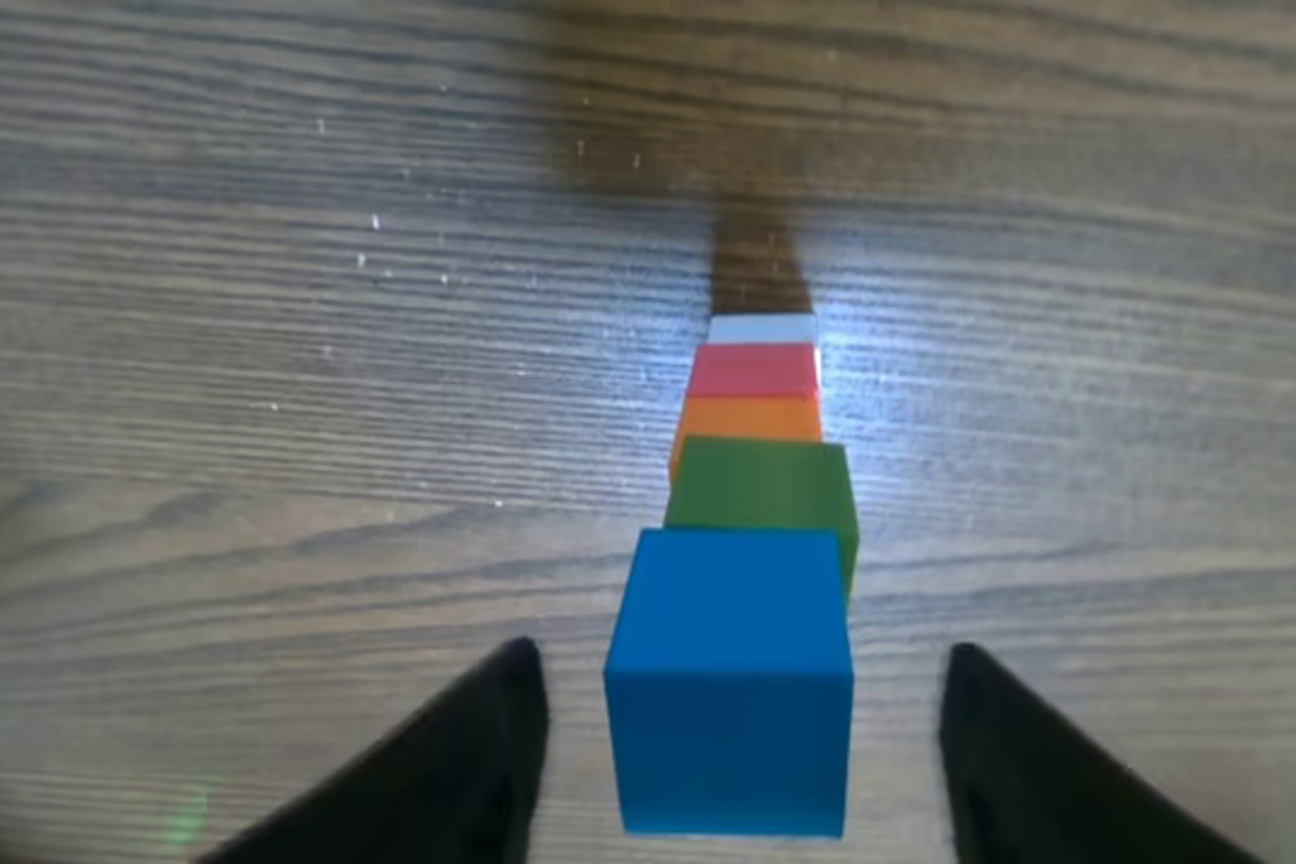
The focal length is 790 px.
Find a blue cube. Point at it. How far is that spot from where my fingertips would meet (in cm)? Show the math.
Where the fingertips would meet: pixel (742, 681), depth: about 9.9 cm
Blue cube: pixel (730, 680), depth: about 8.3 cm
Ahead = object depth - fingertip depth = 8.3 - 9.9 = -1.6 cm
Right of the fingertips: about -0.1 cm
Down from the fingertips: about -0.5 cm
Distance = sqrt(ahead^2 + right^2 + down^2) = sqrt((-1.6)^2 + (-0.1)^2 + (-0.5)^2) = 1.7 cm
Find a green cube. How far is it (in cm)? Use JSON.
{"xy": [752, 483], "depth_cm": 11.7}
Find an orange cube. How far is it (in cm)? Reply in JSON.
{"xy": [778, 418], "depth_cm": 14.0}
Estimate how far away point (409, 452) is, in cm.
21.6
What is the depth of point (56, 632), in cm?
24.7
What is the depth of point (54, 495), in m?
0.23
